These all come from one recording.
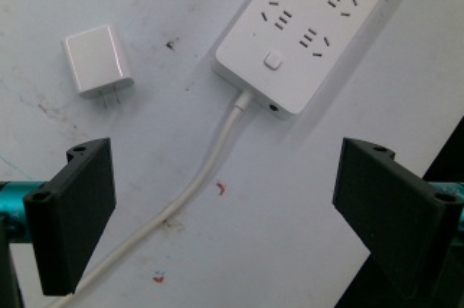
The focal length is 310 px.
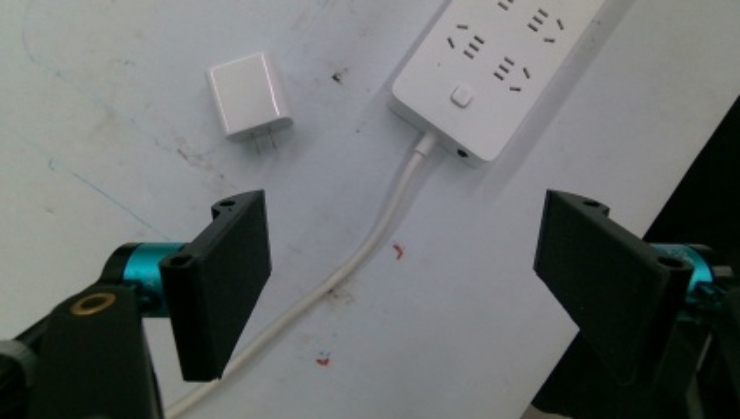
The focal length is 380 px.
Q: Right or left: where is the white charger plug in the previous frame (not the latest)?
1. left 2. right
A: 1
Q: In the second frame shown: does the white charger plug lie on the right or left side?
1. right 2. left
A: 2
